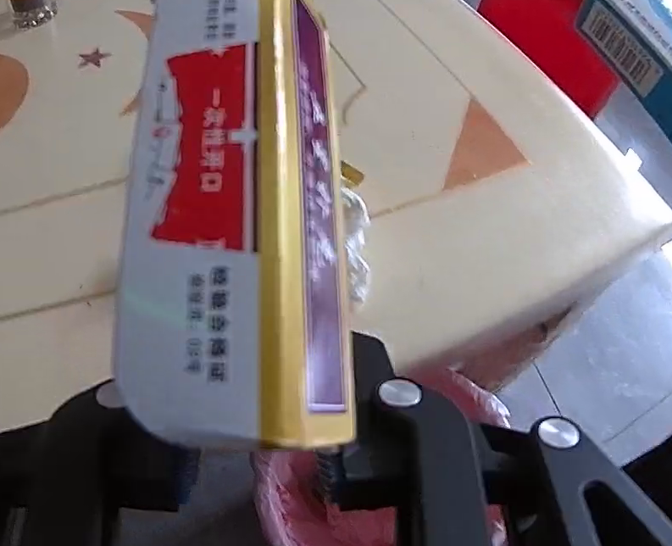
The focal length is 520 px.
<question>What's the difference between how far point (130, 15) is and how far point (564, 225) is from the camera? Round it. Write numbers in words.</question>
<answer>four inches</answer>
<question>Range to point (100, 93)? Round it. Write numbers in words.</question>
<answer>seventeen inches</answer>
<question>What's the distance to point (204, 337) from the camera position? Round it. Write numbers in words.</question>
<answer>two inches</answer>
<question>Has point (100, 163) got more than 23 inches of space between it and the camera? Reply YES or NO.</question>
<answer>NO</answer>
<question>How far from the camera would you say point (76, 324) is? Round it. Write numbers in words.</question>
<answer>thirteen inches</answer>
